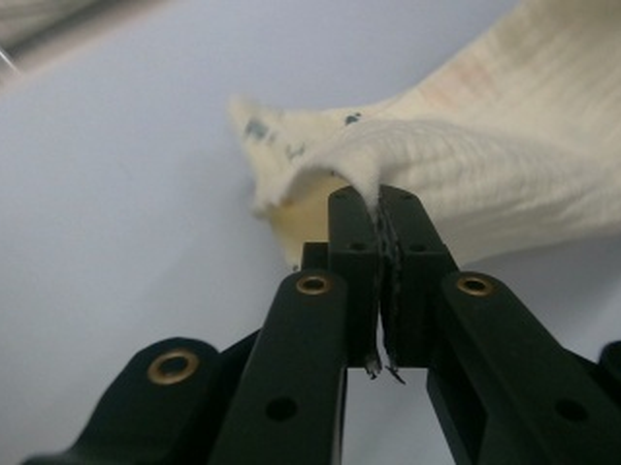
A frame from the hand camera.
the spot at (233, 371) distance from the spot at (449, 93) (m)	0.18
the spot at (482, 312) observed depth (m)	0.07
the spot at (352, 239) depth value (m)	0.09
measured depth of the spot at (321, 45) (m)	0.31
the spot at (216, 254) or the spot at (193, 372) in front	spot at (193, 372)
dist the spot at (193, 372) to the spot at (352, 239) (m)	0.04
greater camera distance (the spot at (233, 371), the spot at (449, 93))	spot at (449, 93)
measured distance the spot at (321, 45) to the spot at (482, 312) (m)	0.29
